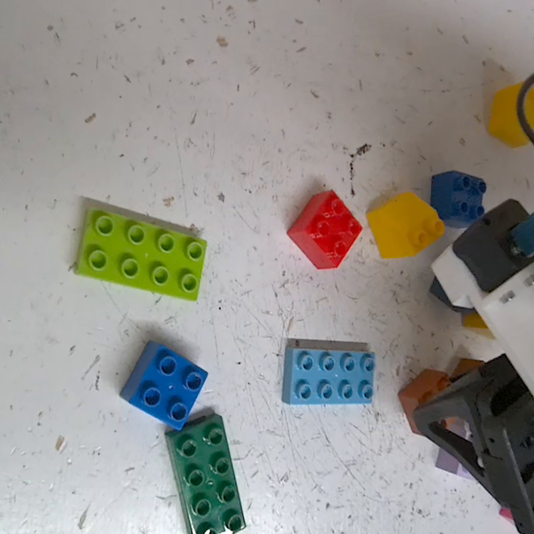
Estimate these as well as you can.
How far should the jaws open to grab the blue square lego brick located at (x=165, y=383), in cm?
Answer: approx. 3.5 cm
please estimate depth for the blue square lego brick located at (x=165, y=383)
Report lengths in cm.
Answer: approx. 26.9 cm
